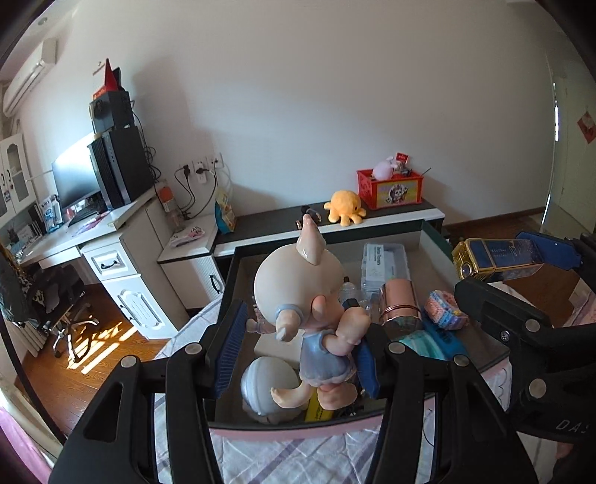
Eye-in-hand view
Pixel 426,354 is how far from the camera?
~14.9 cm
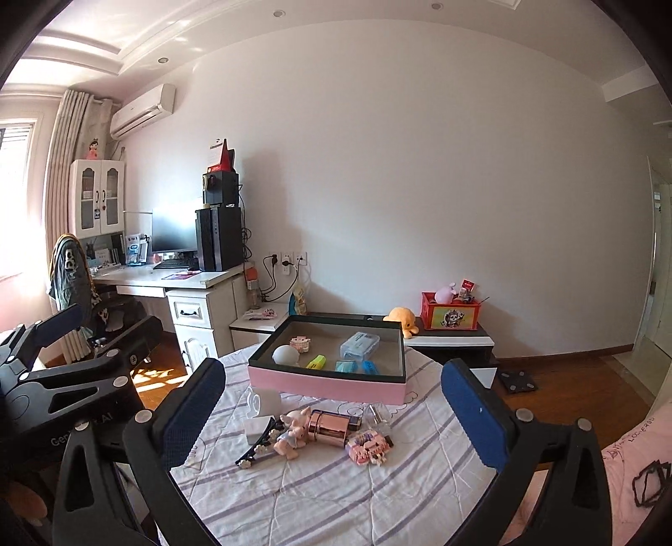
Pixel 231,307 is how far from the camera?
~142.0 cm
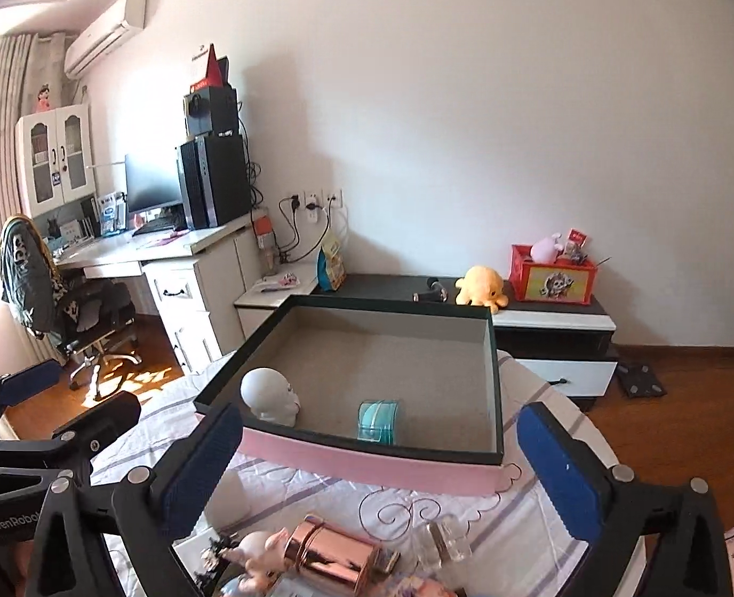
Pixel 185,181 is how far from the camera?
~109.8 cm
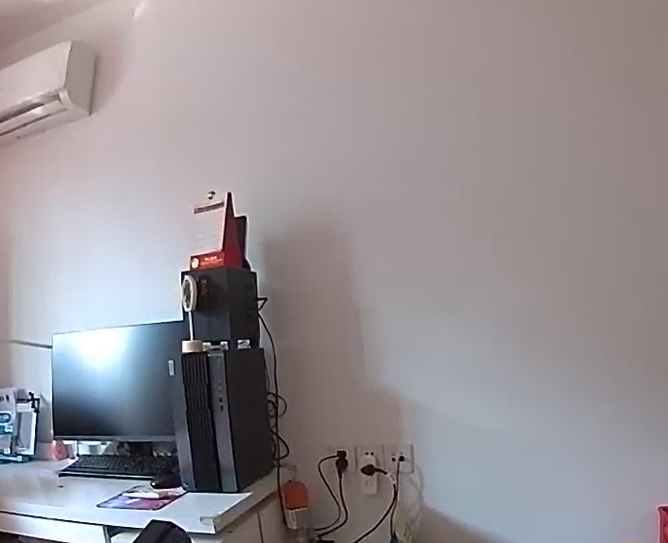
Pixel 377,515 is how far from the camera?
~161.3 cm
